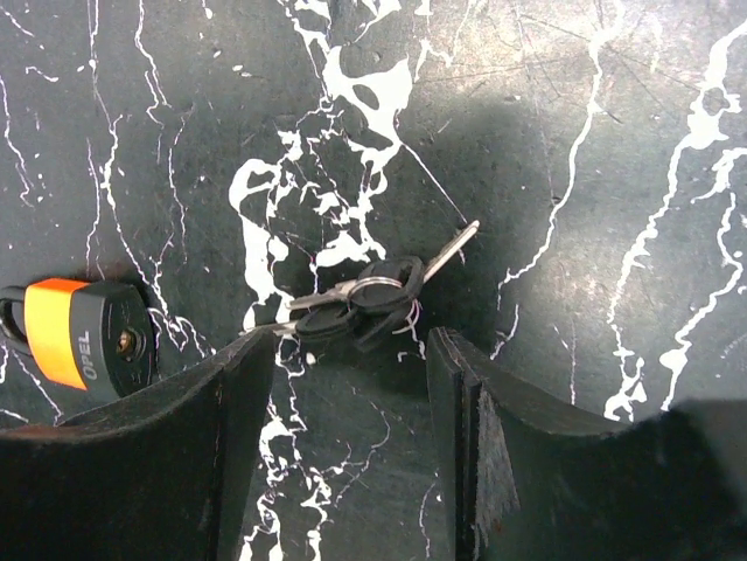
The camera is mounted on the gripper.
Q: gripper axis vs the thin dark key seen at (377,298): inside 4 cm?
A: yes
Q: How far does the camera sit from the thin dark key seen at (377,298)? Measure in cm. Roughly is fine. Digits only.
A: 14
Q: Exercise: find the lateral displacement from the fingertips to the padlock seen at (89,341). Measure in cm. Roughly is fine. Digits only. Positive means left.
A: +9
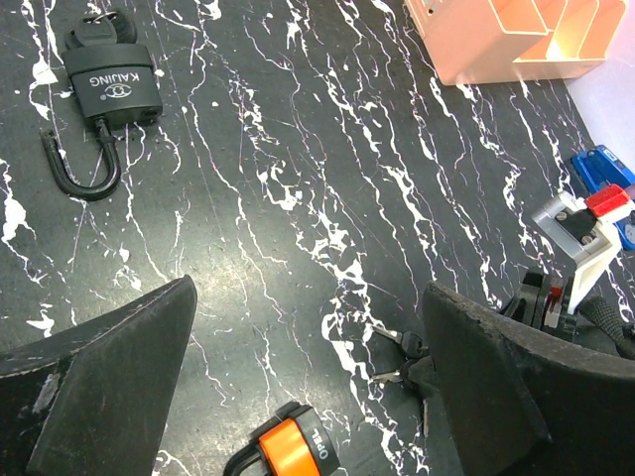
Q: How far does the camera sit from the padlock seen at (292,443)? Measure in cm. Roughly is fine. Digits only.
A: 25
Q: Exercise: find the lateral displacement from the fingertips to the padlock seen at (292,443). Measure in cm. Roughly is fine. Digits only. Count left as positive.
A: +1
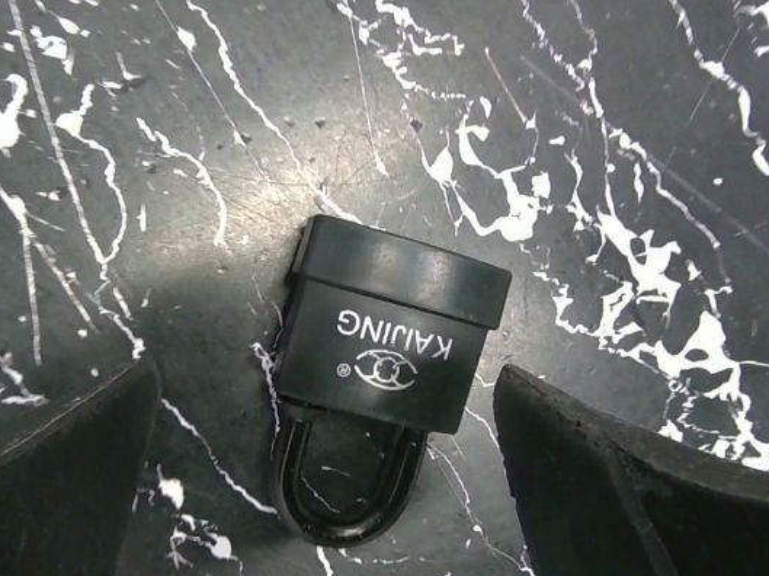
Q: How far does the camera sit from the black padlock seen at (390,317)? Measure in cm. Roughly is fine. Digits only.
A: 14
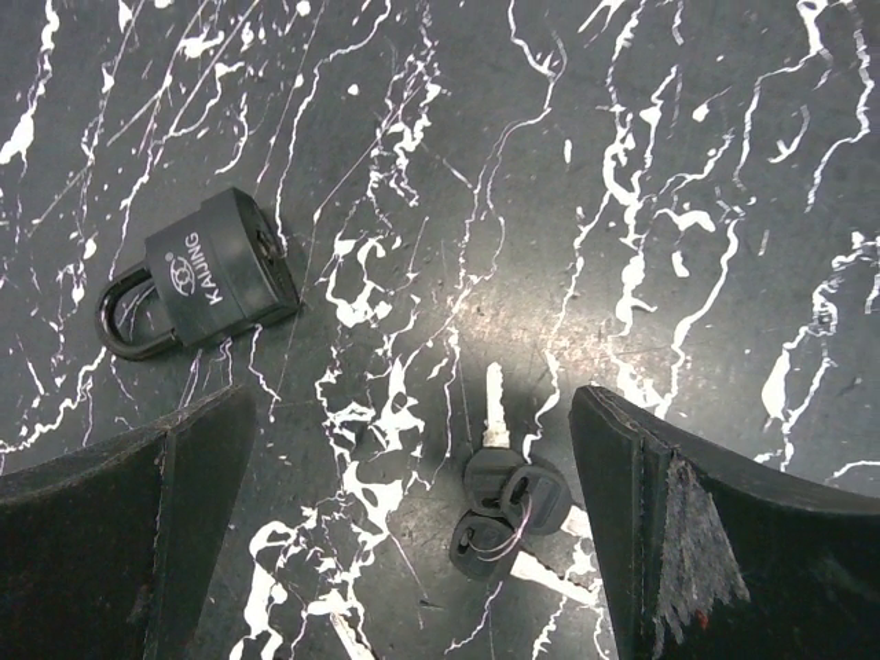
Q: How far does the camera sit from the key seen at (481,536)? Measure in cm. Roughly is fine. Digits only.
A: 22
